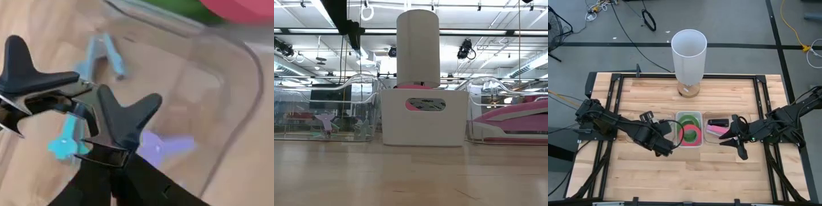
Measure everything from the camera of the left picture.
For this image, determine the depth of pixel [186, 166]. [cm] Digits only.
29.6
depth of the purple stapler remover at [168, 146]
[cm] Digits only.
26.1
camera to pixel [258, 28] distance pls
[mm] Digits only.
272
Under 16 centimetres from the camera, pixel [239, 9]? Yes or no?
No
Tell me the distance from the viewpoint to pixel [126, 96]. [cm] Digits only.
30.9
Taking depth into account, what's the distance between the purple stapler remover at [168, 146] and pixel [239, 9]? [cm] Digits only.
11.9
